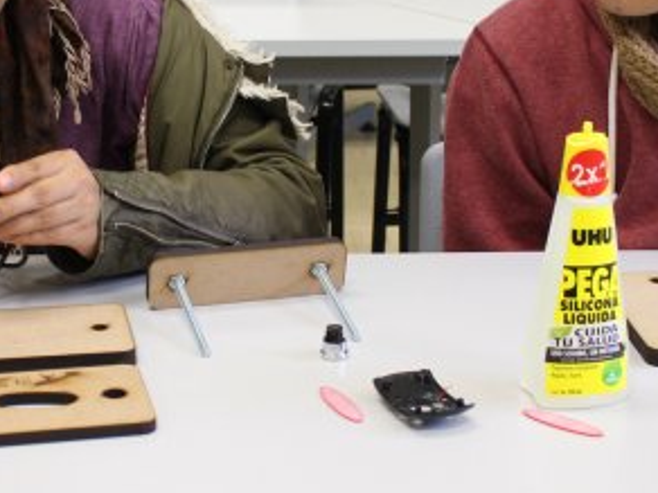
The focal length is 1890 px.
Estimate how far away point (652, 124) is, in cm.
138.7
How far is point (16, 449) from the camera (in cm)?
98.0
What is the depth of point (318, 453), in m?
0.977
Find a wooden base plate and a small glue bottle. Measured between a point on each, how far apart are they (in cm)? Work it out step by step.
Wooden base plate: pixel (28, 408), depth ≈ 100.9 cm
Small glue bottle: pixel (580, 289), depth ≈ 101.3 cm
Difference in the image plane ≈ 30.2 cm
Depth difference = 101.3 − 100.9 = 0.4 cm
Distance = √(difference in the image plane² + depth difference²) = √(30.2² + 0.4²) = 30.2 cm
